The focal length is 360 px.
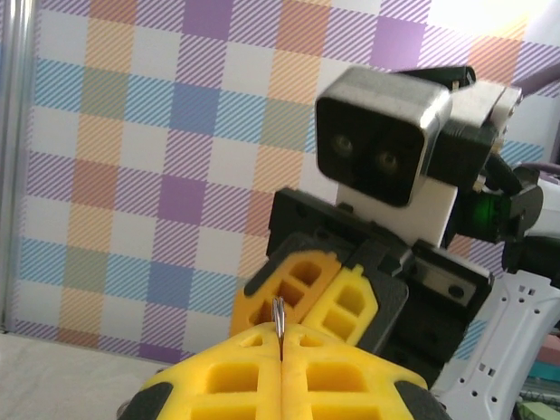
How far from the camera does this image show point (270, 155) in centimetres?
68.0

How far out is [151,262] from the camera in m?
0.710

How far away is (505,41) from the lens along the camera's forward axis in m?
0.642

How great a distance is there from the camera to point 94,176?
0.692 m

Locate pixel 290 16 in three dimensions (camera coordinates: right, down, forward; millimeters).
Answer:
(20, -352, 644)

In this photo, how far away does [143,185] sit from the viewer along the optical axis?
69.2cm

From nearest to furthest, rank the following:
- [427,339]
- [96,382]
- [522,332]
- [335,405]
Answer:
[335,405]
[427,339]
[522,332]
[96,382]

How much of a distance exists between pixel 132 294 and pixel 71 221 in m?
0.191

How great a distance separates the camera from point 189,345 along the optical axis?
724 mm

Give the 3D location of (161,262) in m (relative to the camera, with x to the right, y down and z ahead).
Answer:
(-0.238, 0.106, 0.709)

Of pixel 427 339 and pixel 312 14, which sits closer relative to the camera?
pixel 427 339

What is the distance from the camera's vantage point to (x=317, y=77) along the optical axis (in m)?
0.658

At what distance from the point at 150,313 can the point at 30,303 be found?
9.97 inches

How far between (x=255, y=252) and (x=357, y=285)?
576 millimetres

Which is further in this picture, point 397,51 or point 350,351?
point 397,51

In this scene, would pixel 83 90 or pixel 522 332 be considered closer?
pixel 522 332

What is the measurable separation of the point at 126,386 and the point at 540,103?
2.898 feet

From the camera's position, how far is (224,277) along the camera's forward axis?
0.708 metres

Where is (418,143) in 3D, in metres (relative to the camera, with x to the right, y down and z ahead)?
(0.046, -0.022, 0.117)

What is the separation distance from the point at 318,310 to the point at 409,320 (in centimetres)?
5.6

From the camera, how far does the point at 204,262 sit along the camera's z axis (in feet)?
2.317

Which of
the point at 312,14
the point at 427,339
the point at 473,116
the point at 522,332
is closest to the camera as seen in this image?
the point at 473,116

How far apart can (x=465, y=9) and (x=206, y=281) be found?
698mm
